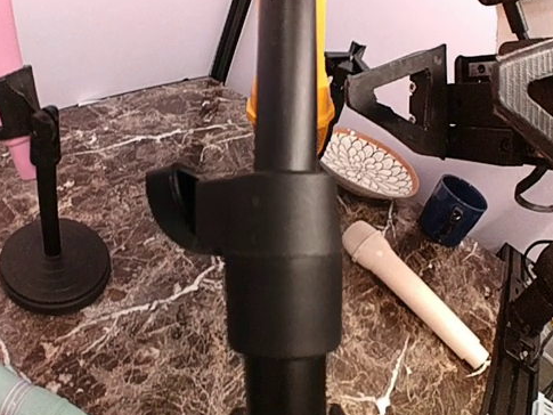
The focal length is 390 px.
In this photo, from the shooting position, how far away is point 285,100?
0.220ft

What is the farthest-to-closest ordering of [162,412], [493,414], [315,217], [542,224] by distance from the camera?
[542,224], [493,414], [162,412], [315,217]

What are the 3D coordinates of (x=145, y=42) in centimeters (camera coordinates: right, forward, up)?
(-24.1, 65.0, 30.3)

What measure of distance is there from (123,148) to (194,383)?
0.346 metres

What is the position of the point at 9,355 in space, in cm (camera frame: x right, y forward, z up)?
(-21.5, 24.9, -11.8)

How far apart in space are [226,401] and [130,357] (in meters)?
0.087

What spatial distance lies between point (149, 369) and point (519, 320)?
1.585 feet

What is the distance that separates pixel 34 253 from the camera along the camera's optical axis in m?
0.311

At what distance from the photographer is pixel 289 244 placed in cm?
6.2

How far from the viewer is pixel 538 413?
0.360 metres

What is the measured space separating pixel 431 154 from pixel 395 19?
1.794 feet

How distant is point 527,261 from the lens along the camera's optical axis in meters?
0.646

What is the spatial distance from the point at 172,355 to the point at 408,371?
0.241m

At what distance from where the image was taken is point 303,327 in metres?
0.062

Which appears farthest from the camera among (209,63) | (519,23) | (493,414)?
(209,63)

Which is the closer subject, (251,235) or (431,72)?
(251,235)

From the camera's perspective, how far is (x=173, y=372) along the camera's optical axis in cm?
29.7

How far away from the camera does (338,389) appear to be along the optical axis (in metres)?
0.332

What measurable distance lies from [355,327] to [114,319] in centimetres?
24.3

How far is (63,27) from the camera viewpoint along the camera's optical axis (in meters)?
0.486

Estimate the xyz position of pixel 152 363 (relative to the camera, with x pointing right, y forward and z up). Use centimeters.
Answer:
(-10.3, 29.7, -12.9)

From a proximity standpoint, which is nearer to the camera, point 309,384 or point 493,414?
point 309,384

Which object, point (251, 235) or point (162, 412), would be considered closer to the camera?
point (251, 235)
